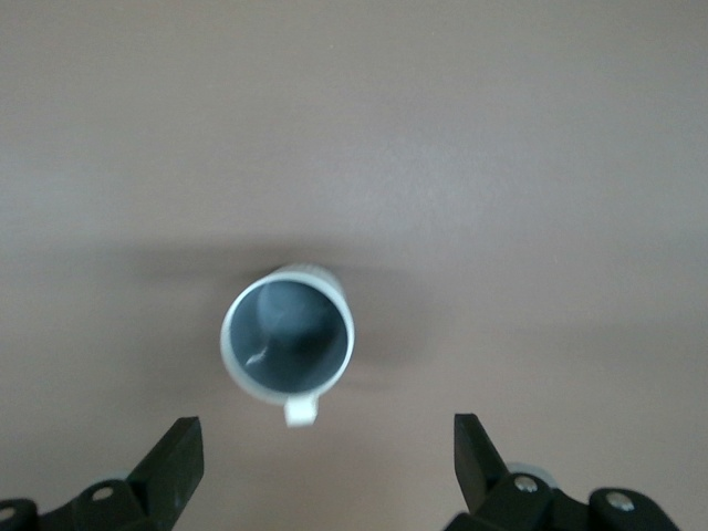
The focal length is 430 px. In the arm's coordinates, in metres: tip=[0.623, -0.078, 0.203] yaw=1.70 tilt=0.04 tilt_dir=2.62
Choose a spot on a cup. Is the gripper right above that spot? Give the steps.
Cup: at (290, 337)
Spot straight below the gripper: (336, 319)
Gap right in the image ≈ -0.038 m
Gap up in the image ≈ -0.016 m
Image right, in the arm's axes = (cos(yaw), sin(yaw)) = (cos(1.70), sin(1.70)) = (-0.129, 0.992)
Image up, in the arm's axes = (-sin(yaw), cos(yaw)) = (-0.992, -0.129)
Move = gap right × image right + gap up × image up = -0.038 × (-0.129, 0.992) + (-0.016) × (-0.992, -0.129) = (0.021, -0.036) m
Target = tip + move = (0.623, -0.078) + (0.021, -0.036) = (0.644, -0.114) m
Distance to move = √(0.021² + (-0.036)²) = 0.042 m
Lined up (within 0.02 m)? 0.042 ≥ 0.02, so no
